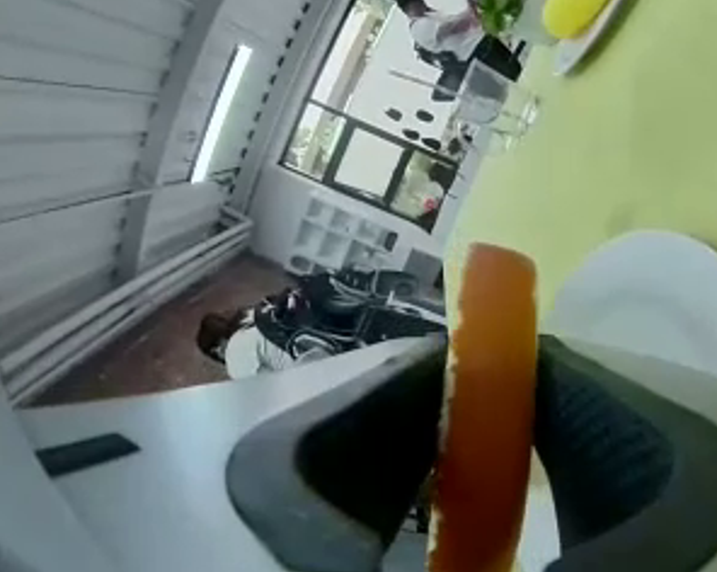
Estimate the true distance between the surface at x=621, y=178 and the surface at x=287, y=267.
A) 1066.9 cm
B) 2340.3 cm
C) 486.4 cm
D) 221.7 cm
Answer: C) 486.4 cm
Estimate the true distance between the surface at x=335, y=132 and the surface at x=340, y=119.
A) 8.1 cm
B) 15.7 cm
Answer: B) 15.7 cm
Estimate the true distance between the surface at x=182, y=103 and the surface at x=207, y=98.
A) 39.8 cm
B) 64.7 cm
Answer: B) 64.7 cm
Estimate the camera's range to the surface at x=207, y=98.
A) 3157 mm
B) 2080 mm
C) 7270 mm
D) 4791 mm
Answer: A) 3157 mm
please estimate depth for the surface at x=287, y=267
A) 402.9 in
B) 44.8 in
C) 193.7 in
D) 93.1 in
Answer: C) 193.7 in
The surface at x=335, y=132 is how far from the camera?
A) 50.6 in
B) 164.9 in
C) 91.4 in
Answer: B) 164.9 in
